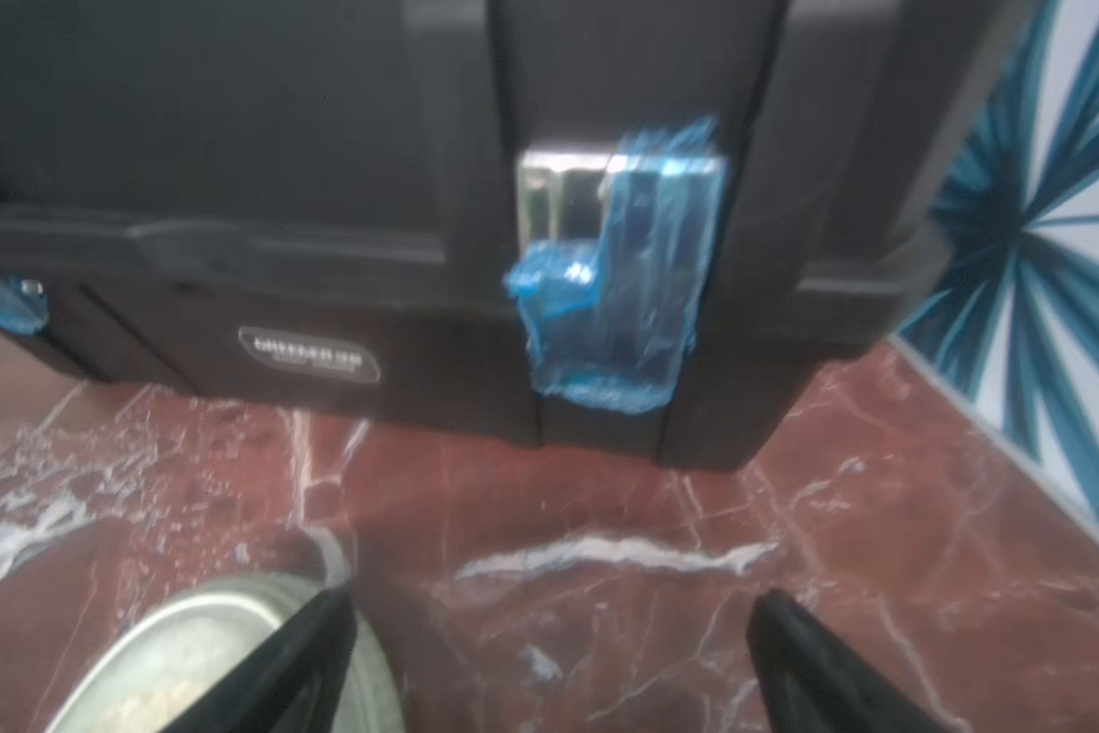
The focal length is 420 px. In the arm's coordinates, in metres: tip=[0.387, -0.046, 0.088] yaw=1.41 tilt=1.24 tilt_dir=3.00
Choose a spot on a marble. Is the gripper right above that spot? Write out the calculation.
Marble: pixel (557, 580)
Spot straight below the gripper: (560, 683)
Error right in the image ≈ -0.001 m
Error up in the image ≈ 0.032 m
Image right, in the arm's axes = (cos(yaw), sin(yaw)) = (cos(1.41), sin(1.41)) = (0.160, 0.987)
Image up, in the arm's axes = (-sin(yaw), cos(yaw)) = (-0.987, 0.160)
Move = error right * image right + error up * image up = -0.001 * (0.160, 0.987) + 0.032 * (-0.987, 0.160) = (-0.032, 0.004) m
New position = tip + move = (0.387, -0.046) + (-0.032, 0.004) = (0.355, -0.042) m
Distance to move = sqrt((-0.032)^2 + 0.004^2) = 0.032 m
Lined up (within 0.02 m)? 0.032 >= 0.02, so no
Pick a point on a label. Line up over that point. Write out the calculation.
Label: pixel (315, 355)
Spot straight below the gripper: (560, 683)
Error right in the image ≈ -0.100 m
Error up in the image ≈ 0.095 m
Image right, in the arm's axes = (cos(yaw), sin(yaw)) = (cos(1.41), sin(1.41)) = (0.160, 0.987)
Image up, in the arm's axes = (-sin(yaw), cos(yaw)) = (-0.987, 0.160)
Move = error right * image right + error up * image up = -0.100 * (0.160, 0.987) + 0.095 * (-0.987, 0.160) = (-0.110, -0.084) m
New position = tip + move = (0.387, -0.046) + (-0.110, -0.084) = (0.277, -0.130) m
Distance to move = sqrt((-0.110)^2 + (-0.084)^2) = 0.138 m
Lined up before moving (within 0.02 m)? 0.138 >= 0.02, so no
